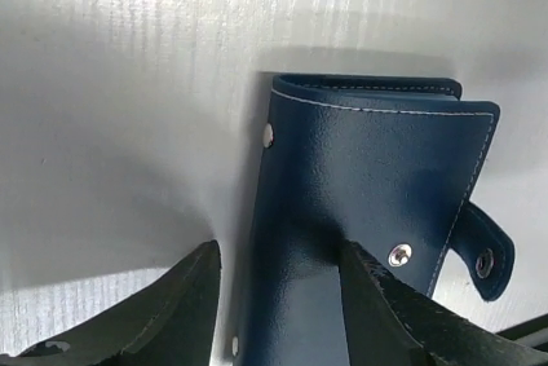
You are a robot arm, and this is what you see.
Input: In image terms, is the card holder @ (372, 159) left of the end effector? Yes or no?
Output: No
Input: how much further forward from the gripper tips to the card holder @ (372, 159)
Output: About 1.6 cm.
